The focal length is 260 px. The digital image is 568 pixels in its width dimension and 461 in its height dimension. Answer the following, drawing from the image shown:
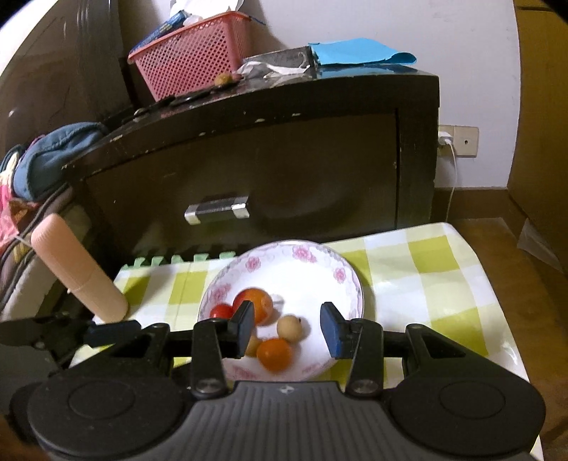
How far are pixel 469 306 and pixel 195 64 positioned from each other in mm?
584

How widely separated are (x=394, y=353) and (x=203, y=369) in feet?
0.214

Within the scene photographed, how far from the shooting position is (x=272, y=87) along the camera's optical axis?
0.742ft

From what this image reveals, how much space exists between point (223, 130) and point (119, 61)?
0.452 metres

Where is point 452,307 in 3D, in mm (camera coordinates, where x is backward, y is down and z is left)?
(-239, 65, -178)

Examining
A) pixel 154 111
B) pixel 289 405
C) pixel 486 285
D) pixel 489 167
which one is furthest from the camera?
pixel 489 167

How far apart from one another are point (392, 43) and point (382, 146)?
45.0cm

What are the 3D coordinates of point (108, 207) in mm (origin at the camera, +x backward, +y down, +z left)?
(-361, -65, 293)

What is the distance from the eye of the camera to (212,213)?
1.066 feet

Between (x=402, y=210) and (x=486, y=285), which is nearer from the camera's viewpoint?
(x=486, y=285)

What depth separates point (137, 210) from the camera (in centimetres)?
35.9

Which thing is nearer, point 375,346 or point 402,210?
point 375,346

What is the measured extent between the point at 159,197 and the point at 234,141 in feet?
0.478

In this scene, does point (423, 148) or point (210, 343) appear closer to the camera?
point (210, 343)

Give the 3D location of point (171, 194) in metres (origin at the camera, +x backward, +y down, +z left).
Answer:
(-0.333, -0.071, 0.157)

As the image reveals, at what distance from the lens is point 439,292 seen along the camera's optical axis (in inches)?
10.10

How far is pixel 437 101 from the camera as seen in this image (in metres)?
0.207

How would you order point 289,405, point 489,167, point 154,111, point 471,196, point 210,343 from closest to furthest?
1. point 289,405
2. point 210,343
3. point 154,111
4. point 489,167
5. point 471,196

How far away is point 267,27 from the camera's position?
0.464m

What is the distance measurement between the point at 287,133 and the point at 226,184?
101mm

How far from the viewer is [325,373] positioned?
0.240 m

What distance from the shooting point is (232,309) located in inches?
11.17

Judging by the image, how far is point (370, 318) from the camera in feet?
0.880
